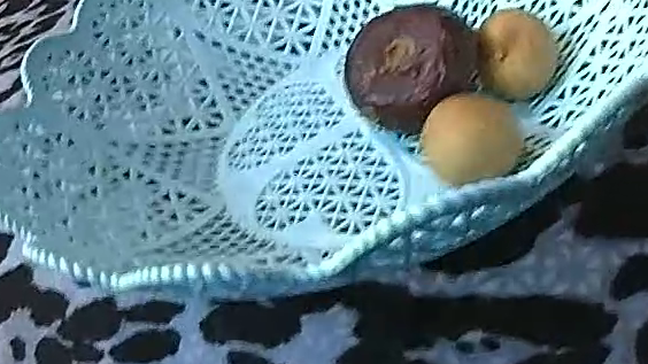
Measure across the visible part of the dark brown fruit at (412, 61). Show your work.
Physical size ≈ 4.0 cm
Edge pixels: (354, 105), (466, 23)
Size in pixels = √((466 − 354)² + (105 − 23)²) = 139 px
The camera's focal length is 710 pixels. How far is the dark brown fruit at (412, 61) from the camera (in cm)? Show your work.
Depth = focal length × physical size / size in pixels = 710 × 4.0 / 139 = 20.4 cm
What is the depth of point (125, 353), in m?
0.193
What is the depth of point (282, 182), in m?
0.219
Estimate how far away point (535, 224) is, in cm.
18.0
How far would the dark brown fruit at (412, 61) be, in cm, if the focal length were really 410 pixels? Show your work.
Depth = focal length × physical size / size in pixels = 410 × 4.0 / 139 = 11.8 cm
